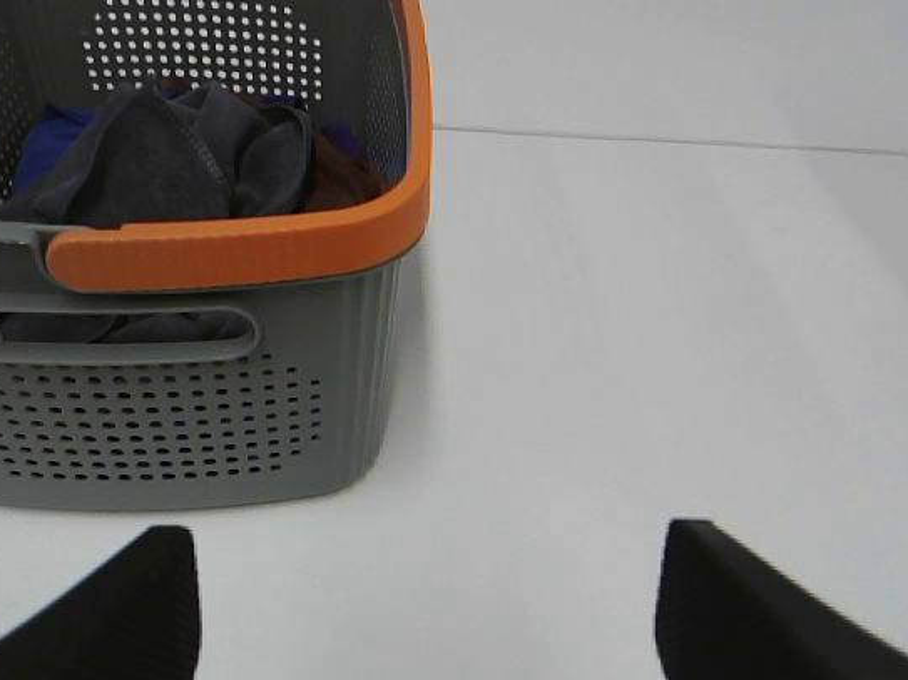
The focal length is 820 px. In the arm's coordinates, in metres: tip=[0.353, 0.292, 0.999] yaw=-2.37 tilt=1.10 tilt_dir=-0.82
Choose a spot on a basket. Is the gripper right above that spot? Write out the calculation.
Basket: at (147, 428)
Spot straight below the gripper: below the picture
Offset right in the picture: about -0.113 m
Offset up in the picture: about 0.175 m
Picture right, in the arm's axes = (cos(yaw), sin(yaw)) = (cos(-2.37), sin(-2.37)) = (-0.717, -0.697)
Picture up, in the arm's axes = (-sin(yaw), cos(yaw)) = (0.697, -0.717)
Move = offset right * picture right + offset up * picture up = -0.113 * (-0.717, -0.697) + 0.175 * (0.697, -0.717) = (0.203, -0.047) m
New position = tip + move = (0.353, 0.292) + (0.203, -0.047) = (0.556, 0.245) m
Distance to move = sqrt(0.203^2 + (-0.047)^2) = 0.208 m
Lined up (within 0.02 m)? 0.208 >= 0.02, so no
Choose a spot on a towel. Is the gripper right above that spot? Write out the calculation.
Towel: at (169, 151)
Spot straight below the gripper: below the picture
Offset right in the picture: about -0.125 m
Offset up in the picture: about 0.325 m
Picture right, in the arm's axes = (cos(yaw), sin(yaw)) = (cos(-2.37), sin(-2.37)) = (-0.717, -0.697)
Picture up, in the arm's axes = (-sin(yaw), cos(yaw)) = (0.697, -0.717)
Move = offset right * picture right + offset up * picture up = -0.125 * (-0.717, -0.697) + 0.325 * (0.697, -0.717) = (0.316, -0.146) m
New position = tip + move = (0.353, 0.292) + (0.316, -0.146) = (0.669, 0.146) m
Distance to move = sqrt(0.316^2 + (-0.146)^2) = 0.348 m
Lined up (within 0.02 m)? 0.348 >= 0.02, so no
